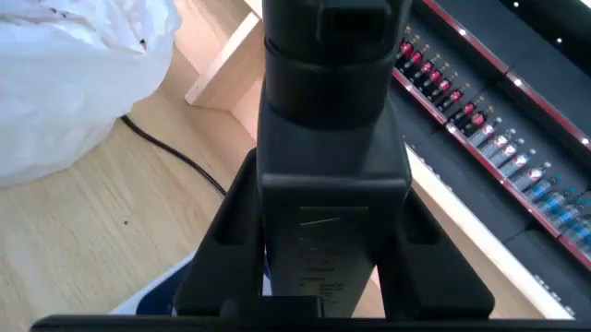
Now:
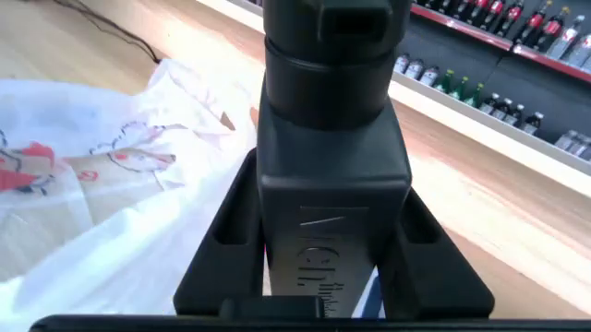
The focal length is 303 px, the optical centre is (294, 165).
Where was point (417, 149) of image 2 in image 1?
hidden
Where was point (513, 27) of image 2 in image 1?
[451, 108]
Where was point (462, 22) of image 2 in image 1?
[414, 87]
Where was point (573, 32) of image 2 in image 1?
[491, 129]
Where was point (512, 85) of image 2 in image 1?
[437, 156]
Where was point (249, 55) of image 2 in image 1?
[206, 11]
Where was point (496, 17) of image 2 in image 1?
[441, 94]
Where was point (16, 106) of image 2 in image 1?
out of view
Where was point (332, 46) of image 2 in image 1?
on the gripper
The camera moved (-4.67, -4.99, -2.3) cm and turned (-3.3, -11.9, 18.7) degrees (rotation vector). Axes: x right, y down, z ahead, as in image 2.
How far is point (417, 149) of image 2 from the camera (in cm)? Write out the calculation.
In image 1: hidden, so can't triangulate
Estimated depth: about 46.8 cm
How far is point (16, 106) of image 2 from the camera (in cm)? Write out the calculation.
In image 1: out of view, so can't triangulate
Estimated depth: about 25.3 cm
